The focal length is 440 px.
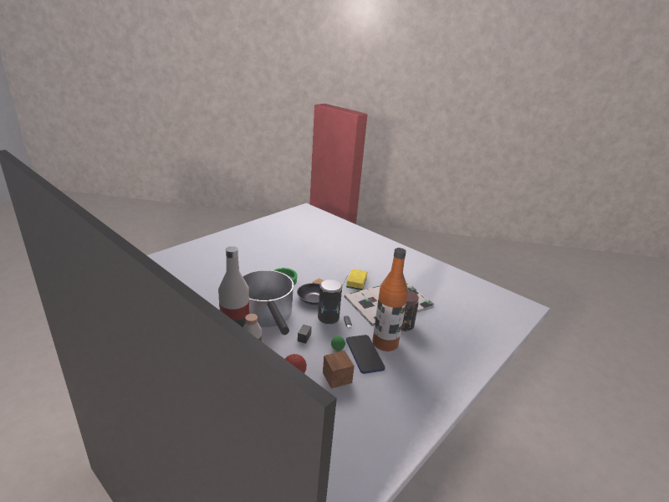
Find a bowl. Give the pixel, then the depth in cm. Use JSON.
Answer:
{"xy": [309, 293], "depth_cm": 144.3}

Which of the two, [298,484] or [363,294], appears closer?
[298,484]

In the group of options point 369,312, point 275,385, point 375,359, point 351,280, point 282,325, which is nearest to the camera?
point 275,385

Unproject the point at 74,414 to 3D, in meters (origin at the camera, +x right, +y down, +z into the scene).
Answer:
(-1.191, 0.748, 1.997)

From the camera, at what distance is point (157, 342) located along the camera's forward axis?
0.775 m

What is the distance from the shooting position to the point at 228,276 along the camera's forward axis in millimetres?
1076

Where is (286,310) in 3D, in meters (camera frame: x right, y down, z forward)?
(-0.143, 0.177, 1.294)

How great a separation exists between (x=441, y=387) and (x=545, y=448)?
1.277 meters

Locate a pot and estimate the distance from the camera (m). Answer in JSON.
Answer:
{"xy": [268, 290], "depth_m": 1.411}

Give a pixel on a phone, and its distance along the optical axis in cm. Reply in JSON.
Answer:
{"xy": [365, 354], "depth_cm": 119.5}

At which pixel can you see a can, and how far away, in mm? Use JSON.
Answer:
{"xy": [329, 301], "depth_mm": 1268}

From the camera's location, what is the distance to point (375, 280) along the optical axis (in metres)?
1.551

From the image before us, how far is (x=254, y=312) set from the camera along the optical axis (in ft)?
4.112

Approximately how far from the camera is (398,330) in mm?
1202

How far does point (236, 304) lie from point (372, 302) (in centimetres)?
49.0

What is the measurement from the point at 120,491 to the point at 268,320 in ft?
2.755

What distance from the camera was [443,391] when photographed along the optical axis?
43.48 inches

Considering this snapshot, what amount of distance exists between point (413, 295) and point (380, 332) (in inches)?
6.38

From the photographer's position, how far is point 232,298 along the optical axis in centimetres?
108.1

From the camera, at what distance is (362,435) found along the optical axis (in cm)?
97.2

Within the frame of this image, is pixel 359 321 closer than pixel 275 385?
No
